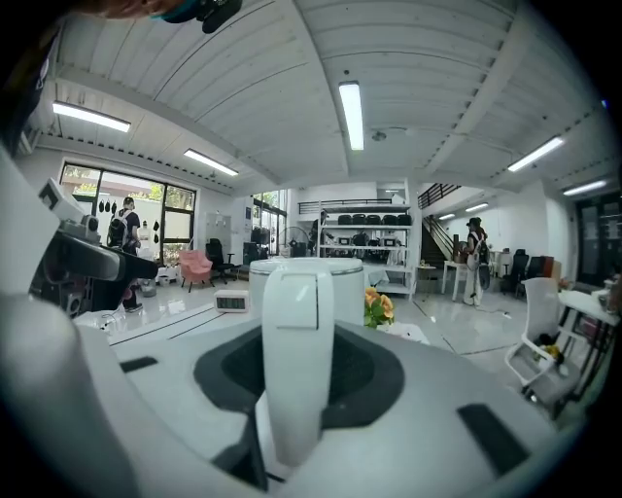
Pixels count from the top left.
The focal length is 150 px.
What's the distance from my viewpoint to the spot at (411,276)? Give it in feet. A rough figure will do. -> I'd estimate 8 feet.
What's the camera's distance to the spot at (211,293)? Give it in feet. A rough figure will do. -> The depth is 9 feet.
what depth is the spot at (181,236) at
Give it in feet. A rough figure will do. -> Its depth is about 11 feet.
Which is farther out, the spot at (235,221) or the spot at (323,234)? -> I'd go with the spot at (235,221).
Measure the spot at (411,276) to the spot at (222,255), straight line. Give it in feet. A rough figure will do. -> Best guess: 15 feet.
How far does the spot at (222,191) lie from the point of view of this shot? Give it in feet. A rough figure will do. -> I'd estimate 13 feet.
Tell me how far into the scene the spot at (222,255) sits, measured from the camera. Give it in feet. A rough figure will do. -> Depth: 13 feet.
